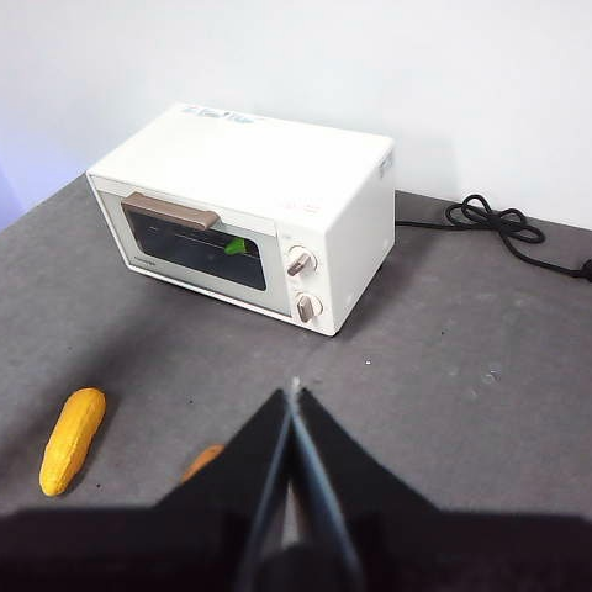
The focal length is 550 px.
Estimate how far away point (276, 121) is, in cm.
77.2
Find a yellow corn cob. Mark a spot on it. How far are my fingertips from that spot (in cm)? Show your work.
Where the fingertips would meet: at (293, 401), depth ≈ 13.4 cm
Yellow corn cob: at (77, 426), depth ≈ 64.9 cm
Forward = object depth − fingertip depth = 64.9 − 13.4 = 51.5 cm
Right of the fingertips ≈ -25.2 cm
Down from the fingertips ≈ 12.7 cm
Straight-line distance = √(forward² + right² + down²) = √(51.5² + (-25.2)² + 12.7²) = 58.7 cm
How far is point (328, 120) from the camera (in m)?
0.927
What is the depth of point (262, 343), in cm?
75.4
